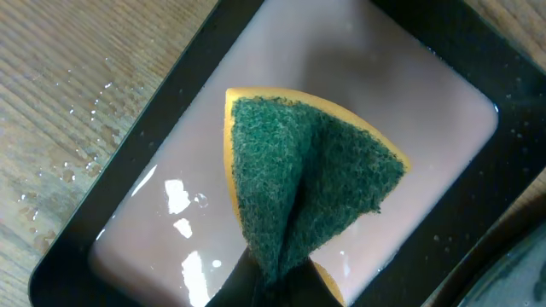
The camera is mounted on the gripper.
**Question:** Does the camera see the spot at [251, 147] at a greater distance than the spot at [213, 283]? Reply YES or NO.
**Answer:** NO

**Question:** Does the camera see the spot at [284, 182] at a greater distance than the spot at [229, 211]? Reply YES or NO.
**Answer:** NO

**Question:** Does the camera see the spot at [185, 97] at a greater distance than the spot at [393, 260]? Reply YES or NO.
**Answer:** NO

**Question:** In this picture, how far from the camera is the spot at [530, 273]?
**Answer:** 0.194 m

